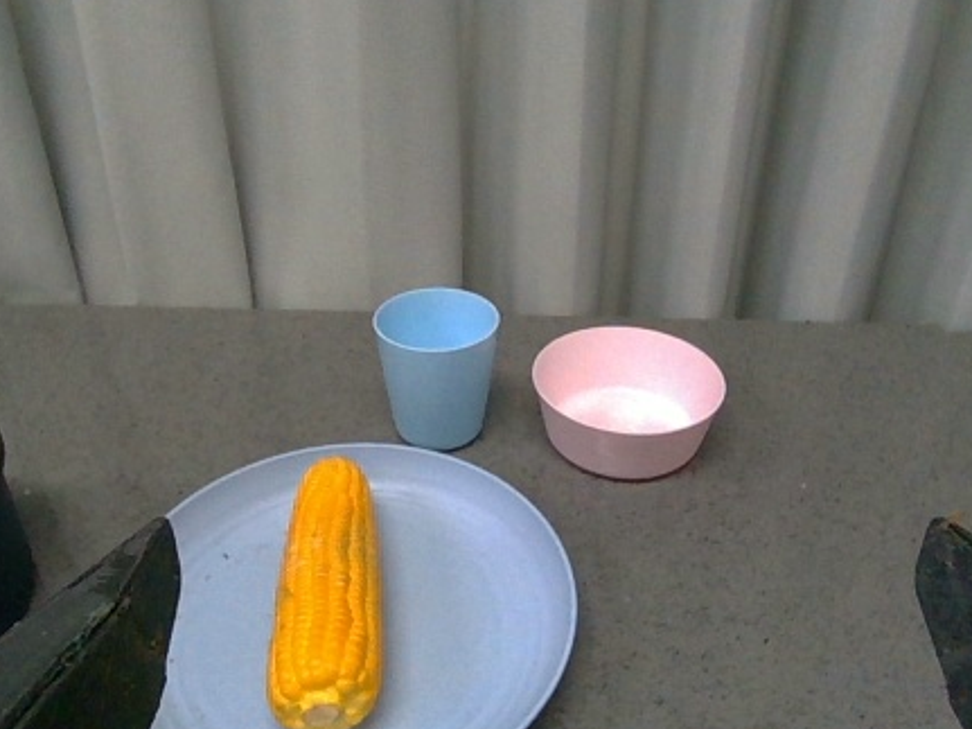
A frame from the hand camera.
Q: How much should the claw move across and up or down to aim at the corn at (323, 678)? Roughly is fine.
A: left 64 millimeters, then down 236 millimeters
Q: How far should the end effector advance along its axis to be level with the corn at (323, 678)? Roughly is fine.
A: roughly 174 millimeters
